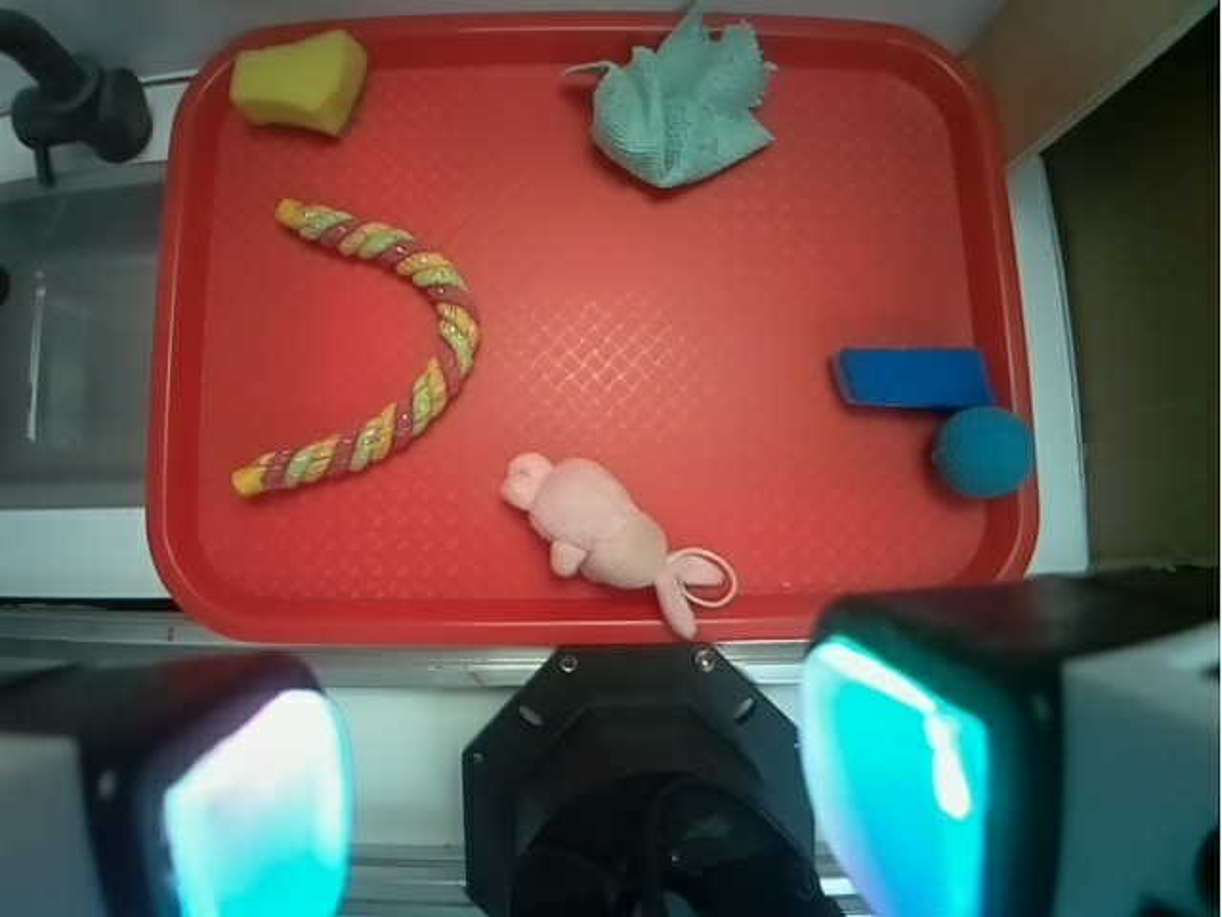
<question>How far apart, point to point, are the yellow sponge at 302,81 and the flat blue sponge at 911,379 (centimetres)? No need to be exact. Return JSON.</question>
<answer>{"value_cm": 32}</answer>
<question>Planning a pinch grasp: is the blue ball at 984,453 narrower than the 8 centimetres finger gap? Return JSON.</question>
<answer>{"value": true}</answer>
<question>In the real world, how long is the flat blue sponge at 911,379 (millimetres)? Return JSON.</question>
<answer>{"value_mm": 74}</answer>
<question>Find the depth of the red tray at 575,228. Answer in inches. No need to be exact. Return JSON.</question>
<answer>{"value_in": 12}</answer>
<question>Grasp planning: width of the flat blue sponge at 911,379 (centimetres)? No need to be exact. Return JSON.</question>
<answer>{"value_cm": 3}</answer>
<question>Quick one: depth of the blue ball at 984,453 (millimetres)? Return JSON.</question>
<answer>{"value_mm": 274}</answer>
